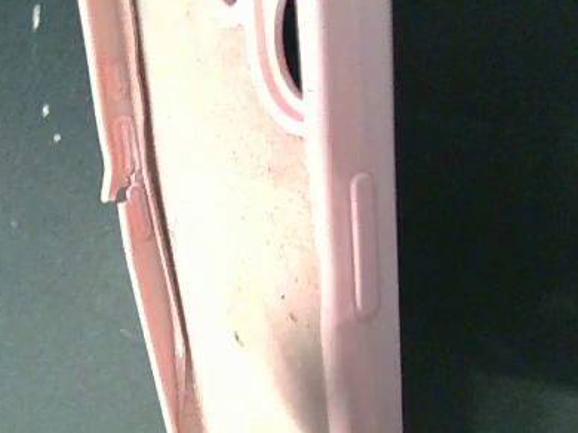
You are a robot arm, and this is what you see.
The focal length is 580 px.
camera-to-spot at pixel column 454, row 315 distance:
10.6 cm.
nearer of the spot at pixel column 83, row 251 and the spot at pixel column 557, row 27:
The spot at pixel column 557, row 27.
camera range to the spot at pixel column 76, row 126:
14.0 cm.
